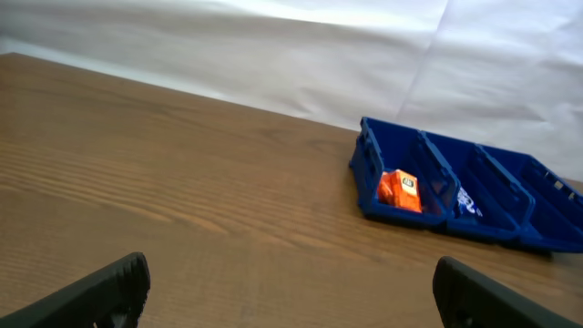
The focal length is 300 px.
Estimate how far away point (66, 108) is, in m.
0.458
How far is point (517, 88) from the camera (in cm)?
54.8
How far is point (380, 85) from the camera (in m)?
0.560
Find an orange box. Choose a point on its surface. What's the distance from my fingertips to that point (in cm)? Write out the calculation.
Where the fingertips would meet: at (285, 274), depth ≈ 9.6 cm
Orange box: at (397, 190), depth ≈ 38.5 cm
Forward = object depth − fingertip depth = 38.5 − 9.6 = 28.9 cm
Right of the fingertips ≈ 14.7 cm
Down from the fingertips ≈ -0.2 cm
Straight-line distance = √(forward² + right² + down²) = √(28.9² + 14.7² + (-0.2)²) = 32.4 cm
